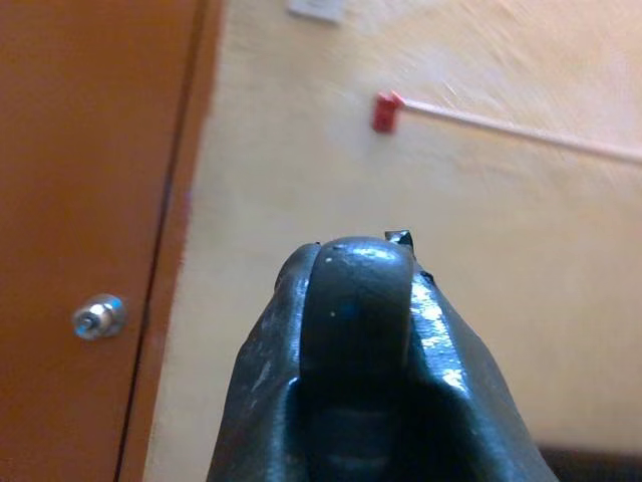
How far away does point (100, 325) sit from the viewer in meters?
0.555

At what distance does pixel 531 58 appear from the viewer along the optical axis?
2.053 feet

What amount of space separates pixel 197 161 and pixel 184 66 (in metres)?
0.126

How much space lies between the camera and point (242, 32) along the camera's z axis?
57.7cm

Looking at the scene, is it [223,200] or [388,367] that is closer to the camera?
[388,367]

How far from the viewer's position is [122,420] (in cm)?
58.9

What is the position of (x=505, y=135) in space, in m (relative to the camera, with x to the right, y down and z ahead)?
(0.281, -0.154, 0.624)

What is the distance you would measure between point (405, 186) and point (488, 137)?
0.496 ft

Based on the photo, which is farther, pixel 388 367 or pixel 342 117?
pixel 342 117

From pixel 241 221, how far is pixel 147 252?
0.134 m

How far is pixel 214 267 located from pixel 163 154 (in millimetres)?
171

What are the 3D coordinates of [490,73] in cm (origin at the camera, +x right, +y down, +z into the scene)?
(25.5, -24.5, 61.6)

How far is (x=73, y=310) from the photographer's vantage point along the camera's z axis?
56.3 cm

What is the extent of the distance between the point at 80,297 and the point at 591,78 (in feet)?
2.730

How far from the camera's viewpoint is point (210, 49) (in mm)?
546

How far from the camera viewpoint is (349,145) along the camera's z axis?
0.592 m

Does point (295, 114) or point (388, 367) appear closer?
point (388, 367)

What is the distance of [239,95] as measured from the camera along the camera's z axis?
0.578m

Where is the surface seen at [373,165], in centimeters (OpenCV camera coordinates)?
(7.6, -10.3, 59.6)

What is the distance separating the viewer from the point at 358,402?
6.0cm

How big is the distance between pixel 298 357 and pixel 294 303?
0.47 inches
